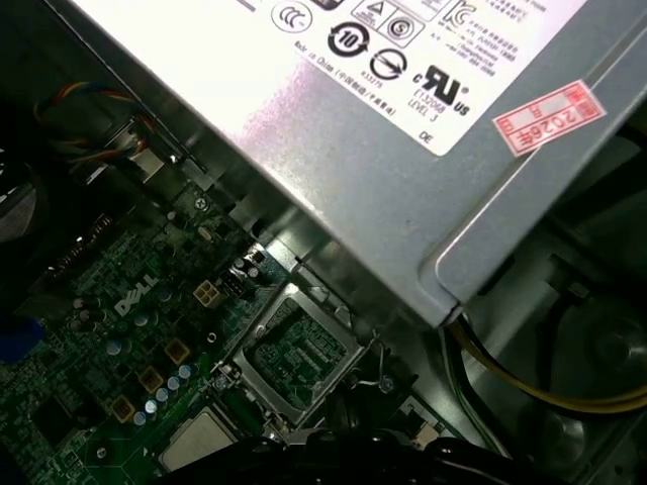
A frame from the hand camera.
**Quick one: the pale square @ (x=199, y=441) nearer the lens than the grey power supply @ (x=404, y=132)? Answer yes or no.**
No

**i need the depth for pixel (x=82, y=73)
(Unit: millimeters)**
~146 mm

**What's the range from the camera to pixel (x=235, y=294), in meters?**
~0.201 m

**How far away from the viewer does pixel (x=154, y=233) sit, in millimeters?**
~215 mm

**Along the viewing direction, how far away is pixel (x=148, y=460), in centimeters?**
~18.8 cm

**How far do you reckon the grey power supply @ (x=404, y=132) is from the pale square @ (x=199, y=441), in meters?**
~0.176 m

